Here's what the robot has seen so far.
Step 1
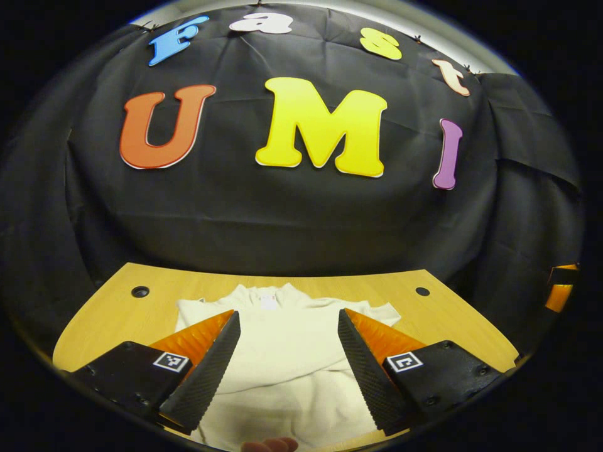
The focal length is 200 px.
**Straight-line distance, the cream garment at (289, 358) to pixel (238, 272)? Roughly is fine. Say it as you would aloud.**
Three hundred thirty-four millimetres.

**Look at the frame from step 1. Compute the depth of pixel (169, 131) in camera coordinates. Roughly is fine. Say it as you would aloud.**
Three hundred ninety-eight millimetres.

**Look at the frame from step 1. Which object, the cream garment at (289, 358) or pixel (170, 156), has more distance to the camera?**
Pixel (170, 156).

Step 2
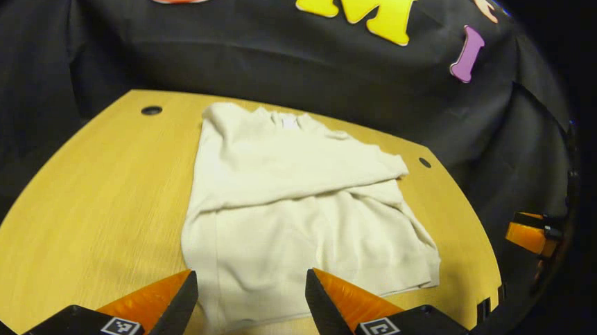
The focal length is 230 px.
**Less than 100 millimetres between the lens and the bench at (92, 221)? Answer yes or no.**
No.

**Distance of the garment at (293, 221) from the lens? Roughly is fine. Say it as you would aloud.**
Two hundred forty-three millimetres.

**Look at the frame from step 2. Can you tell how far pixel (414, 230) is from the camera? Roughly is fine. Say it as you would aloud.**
Three hundred eighteen millimetres.

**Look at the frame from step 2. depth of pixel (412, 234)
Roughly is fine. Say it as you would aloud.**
Two hundred eighty millimetres.

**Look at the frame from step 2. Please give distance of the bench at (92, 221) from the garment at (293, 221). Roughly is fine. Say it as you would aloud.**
Two hundred forty-four millimetres.

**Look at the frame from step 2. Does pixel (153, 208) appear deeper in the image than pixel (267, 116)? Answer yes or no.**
No.

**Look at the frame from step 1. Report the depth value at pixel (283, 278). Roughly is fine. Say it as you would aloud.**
Five hundred thirty-nine millimetres.

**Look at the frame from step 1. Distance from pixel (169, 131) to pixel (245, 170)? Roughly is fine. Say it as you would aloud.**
Two hundred sixty-five millimetres.

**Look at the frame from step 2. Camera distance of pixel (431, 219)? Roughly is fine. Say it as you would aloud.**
Three hundred eighty-nine millimetres.

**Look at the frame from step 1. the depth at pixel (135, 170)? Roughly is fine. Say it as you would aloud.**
Three hundred ninety-nine millimetres.

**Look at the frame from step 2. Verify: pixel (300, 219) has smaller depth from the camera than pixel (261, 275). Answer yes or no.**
No.

